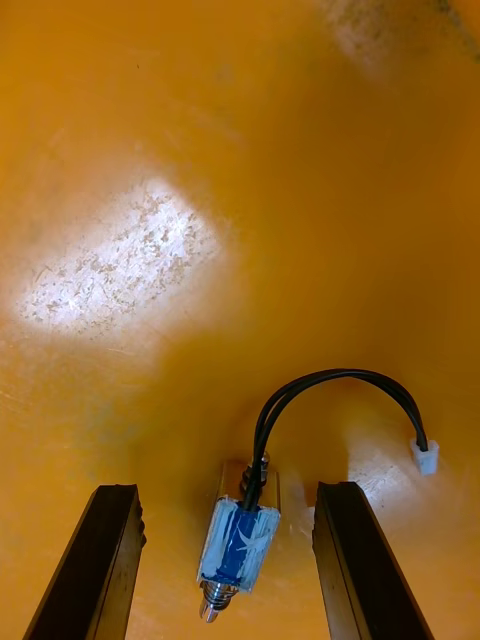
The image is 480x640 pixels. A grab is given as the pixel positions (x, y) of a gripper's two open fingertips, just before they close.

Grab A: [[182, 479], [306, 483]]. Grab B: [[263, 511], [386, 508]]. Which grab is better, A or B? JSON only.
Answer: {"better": "A", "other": "finger_hits_object"}

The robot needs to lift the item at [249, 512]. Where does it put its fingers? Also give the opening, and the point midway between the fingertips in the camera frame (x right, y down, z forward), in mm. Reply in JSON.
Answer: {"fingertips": [[167, 510], [301, 541]], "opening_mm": 38, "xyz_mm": [1, 60, 109]}

